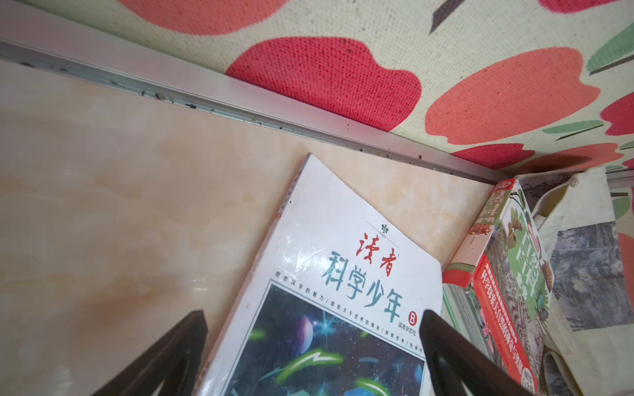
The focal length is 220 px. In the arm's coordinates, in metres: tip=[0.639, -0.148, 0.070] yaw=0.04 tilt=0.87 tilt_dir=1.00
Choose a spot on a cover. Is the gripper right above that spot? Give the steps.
Cover: at (342, 274)
Where the gripper would land: (269, 298)
Error right in the picture ≈ 0.058 m
Error up in the picture ≈ 0.009 m
Picture right, in the arm's axes = (cos(yaw), sin(yaw)) = (cos(0.04), sin(0.04)) = (0.999, 0.040)
Picture up, in the arm's axes = (-sin(yaw), cos(yaw)) = (-0.040, 0.999)
Move = error right × picture right + error up × picture up = 0.058 × (0.999, 0.040) + 0.009 × (-0.040, 0.999) = (0.058, 0.011) m
Target = tip + move = (0.639, -0.148) + (0.058, 0.011) = (0.697, -0.137) m
Distance to move = √(0.058² + 0.011²) = 0.059 m
Lined up (within 0.02 m)? 0.059 ≥ 0.02, so no
